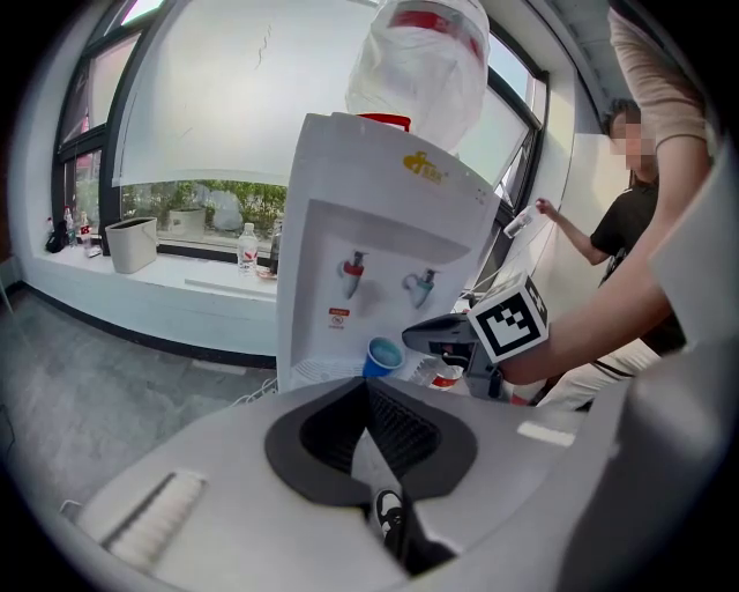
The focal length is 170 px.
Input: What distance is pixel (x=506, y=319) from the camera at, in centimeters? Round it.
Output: Maybe 15 centimeters.
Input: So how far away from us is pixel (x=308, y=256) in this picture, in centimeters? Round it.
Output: 23 centimeters or so.
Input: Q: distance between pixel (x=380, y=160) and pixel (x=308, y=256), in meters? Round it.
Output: Somewhere around 0.15 meters.
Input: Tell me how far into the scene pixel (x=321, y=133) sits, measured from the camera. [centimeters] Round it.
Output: About 14 centimeters from the camera.
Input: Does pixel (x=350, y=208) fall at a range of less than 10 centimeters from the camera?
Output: Nope
